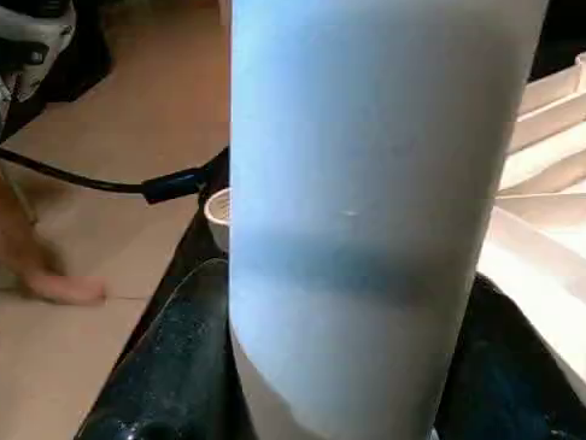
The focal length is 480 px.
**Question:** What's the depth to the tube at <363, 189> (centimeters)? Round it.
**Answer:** 6 centimetres

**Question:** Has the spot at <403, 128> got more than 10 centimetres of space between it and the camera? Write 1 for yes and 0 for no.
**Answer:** 0

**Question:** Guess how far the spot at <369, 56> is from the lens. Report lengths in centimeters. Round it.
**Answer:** 6 centimetres

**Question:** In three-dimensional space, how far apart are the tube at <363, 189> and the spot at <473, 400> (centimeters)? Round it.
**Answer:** 4 centimetres

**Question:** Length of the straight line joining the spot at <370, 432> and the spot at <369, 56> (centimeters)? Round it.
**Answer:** 6 centimetres

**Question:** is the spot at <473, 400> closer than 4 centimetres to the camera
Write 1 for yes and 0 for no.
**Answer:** 0

